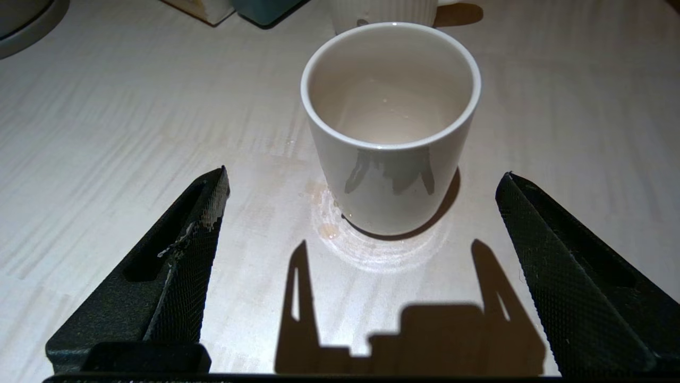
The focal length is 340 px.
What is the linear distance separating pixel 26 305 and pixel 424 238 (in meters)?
0.254

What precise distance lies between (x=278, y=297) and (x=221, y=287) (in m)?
0.037

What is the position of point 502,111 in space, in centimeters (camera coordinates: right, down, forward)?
(11.6, -5.9, 24.4)

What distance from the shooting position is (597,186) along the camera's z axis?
0.681ft

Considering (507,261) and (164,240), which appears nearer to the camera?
(164,240)

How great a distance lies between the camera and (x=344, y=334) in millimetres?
186

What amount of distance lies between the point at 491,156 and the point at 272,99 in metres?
0.172

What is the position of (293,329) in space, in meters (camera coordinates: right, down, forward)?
(-0.028, 0.077, 0.191)

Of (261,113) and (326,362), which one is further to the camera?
(261,113)

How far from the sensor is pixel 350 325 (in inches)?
7.39

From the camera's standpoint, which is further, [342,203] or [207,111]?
[207,111]

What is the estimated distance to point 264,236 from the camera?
0.720 ft

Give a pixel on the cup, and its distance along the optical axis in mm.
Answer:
(390, 159), 127 mm

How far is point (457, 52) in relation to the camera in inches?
5.58

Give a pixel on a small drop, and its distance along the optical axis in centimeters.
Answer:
[328, 230], 21.7 centimeters

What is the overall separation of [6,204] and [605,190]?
41.7 cm

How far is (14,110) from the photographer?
0.981 ft

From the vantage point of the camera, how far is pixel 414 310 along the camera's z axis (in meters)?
0.188

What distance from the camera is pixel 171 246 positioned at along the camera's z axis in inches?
3.25
